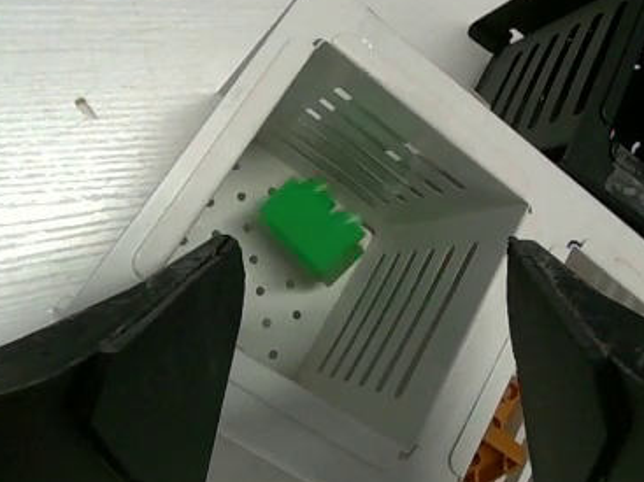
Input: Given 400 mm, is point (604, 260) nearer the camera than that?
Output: Yep
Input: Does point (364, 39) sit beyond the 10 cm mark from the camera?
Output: Yep
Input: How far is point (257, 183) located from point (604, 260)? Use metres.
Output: About 0.136 m.
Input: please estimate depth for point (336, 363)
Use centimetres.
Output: Looks like 23.8 cm.
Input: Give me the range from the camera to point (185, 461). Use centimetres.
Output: About 11.7 cm.
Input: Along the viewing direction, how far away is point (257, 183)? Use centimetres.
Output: I'd estimate 27.4 cm.
